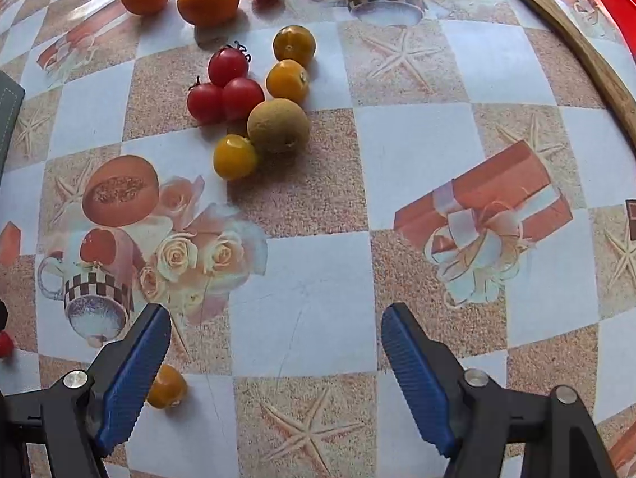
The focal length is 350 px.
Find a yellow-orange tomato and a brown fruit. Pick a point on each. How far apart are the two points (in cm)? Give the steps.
Yellow-orange tomato: pixel (287, 78), depth ≈ 15.6 cm
Brown fruit: pixel (278, 123), depth ≈ 14.7 cm
Difference in the image plane ≈ 2.6 cm
Depth difference = 15.6 - 14.7 = 0.9 cm
Distance = √(difference in the image plane² + depth difference²) = √(2.6² + 0.9²) = 2.8 cm
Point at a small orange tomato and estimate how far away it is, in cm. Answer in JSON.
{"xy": [169, 387], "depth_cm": 13.7}
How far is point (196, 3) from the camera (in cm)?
17.0
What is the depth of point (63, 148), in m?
0.195
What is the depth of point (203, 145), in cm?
17.6
